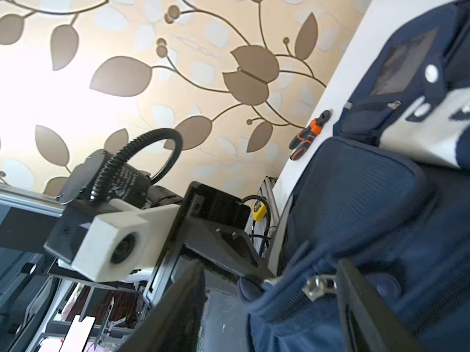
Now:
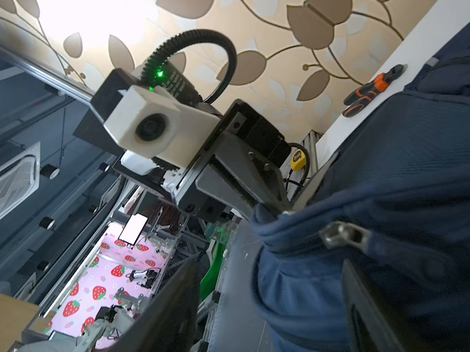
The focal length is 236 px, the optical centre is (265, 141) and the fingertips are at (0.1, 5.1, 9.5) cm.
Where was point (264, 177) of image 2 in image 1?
[236, 248]
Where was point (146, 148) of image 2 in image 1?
[120, 269]
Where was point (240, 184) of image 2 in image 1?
[217, 265]
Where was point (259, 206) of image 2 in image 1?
[242, 281]
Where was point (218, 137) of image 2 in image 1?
[182, 224]
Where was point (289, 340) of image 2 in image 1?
out of view
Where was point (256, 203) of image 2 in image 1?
[237, 279]
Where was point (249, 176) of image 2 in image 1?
[224, 255]
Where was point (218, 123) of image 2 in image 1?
[178, 210]
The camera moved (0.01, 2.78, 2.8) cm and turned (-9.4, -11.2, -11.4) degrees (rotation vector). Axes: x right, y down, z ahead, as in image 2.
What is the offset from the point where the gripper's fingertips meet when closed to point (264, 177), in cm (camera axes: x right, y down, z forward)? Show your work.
Same point in image 1: (236, 248)
Lens distortion: small, but non-square pixels can throw off triangulation
Estimated depth: about 20.9 cm
Right of the camera: about 0.0 cm
Down from the camera: about 3.0 cm
Offset = (right, down, depth) - fingertips = (0.0, 3.0, 20.9) - (0.1, 5.1, 9.5) = (-0.1, -2.1, 11.4) cm
Between the fingers? no
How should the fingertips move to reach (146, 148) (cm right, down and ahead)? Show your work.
Same point in image 1: (120, 269)
Lens distortion: small, but non-square pixels can throw off triangulation
Estimated depth: about 16.4 cm
Right of the camera = (x - centre x) * depth / focal length = (146 - 265) * 16.4 / 236 = -8.3 cm
Down from the camera = (y - centre y) * depth / focal length = (148 - 141) * 16.4 / 236 = 0.5 cm
Offset = (right, down, depth) - fingertips = (-8.3, 0.5, 16.4) - (0.1, 5.1, 9.5) = (-8.4, -4.6, 6.9) cm
Between the fingers? no
